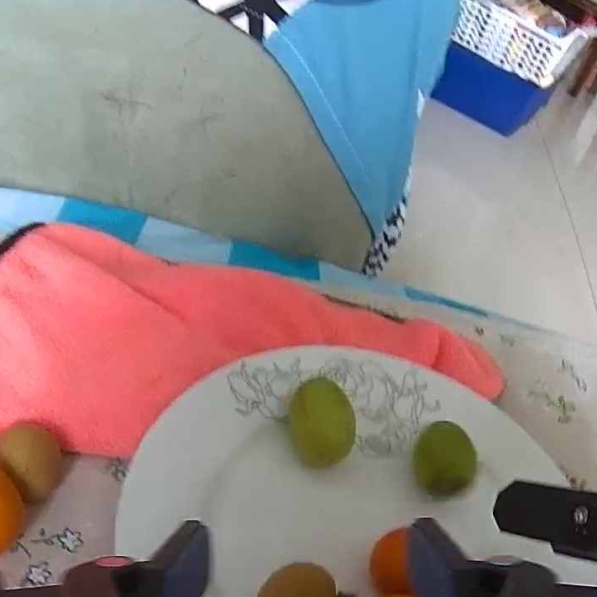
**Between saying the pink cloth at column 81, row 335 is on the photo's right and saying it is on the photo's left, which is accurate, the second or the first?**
the second

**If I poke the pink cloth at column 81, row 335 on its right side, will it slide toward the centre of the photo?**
no

